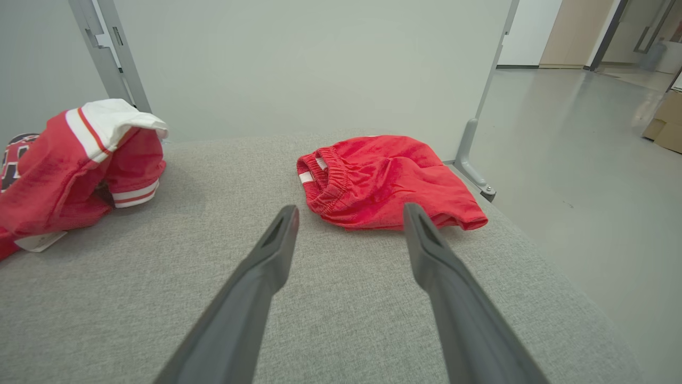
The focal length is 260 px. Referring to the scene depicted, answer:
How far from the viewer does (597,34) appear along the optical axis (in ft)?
9.318

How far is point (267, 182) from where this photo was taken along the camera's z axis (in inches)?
12.24

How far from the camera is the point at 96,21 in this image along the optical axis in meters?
0.505

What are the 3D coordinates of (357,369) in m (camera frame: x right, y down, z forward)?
(0.011, 0.112, 0.162)

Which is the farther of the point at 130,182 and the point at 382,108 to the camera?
the point at 382,108

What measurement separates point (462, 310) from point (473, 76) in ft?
3.127

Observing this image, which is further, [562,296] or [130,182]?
[130,182]

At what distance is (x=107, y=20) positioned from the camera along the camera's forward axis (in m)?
0.511

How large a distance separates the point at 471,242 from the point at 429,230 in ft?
0.657

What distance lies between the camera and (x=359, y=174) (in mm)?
250

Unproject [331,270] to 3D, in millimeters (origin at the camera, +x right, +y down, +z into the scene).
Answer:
(-7, 67, 219)

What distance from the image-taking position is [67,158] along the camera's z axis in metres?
0.199

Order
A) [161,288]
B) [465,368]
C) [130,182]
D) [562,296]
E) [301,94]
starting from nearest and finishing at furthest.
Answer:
[465,368] → [161,288] → [562,296] → [130,182] → [301,94]

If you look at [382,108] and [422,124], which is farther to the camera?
[422,124]

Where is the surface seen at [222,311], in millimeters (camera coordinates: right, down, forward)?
(-28, 29, 63)

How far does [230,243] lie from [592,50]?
4440mm

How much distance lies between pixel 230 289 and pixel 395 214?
186 mm

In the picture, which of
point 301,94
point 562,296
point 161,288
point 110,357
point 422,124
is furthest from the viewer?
point 422,124

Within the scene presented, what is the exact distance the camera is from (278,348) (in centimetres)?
16.9

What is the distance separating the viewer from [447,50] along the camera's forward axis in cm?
76.1

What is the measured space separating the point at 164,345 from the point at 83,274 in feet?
0.326

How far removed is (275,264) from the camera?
8.0 cm

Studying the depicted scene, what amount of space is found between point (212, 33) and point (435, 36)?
579mm
